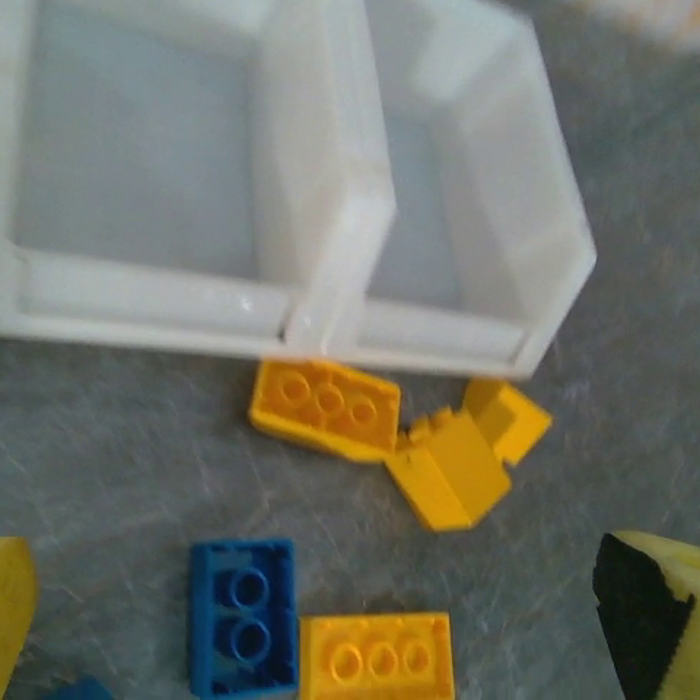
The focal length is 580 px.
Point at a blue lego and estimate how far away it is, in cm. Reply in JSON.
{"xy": [244, 611], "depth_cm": 19.3}
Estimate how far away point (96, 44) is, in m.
0.259
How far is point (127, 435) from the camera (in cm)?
21.3
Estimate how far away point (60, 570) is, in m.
0.188
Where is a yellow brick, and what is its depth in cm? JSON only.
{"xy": [328, 407], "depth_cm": 23.5}
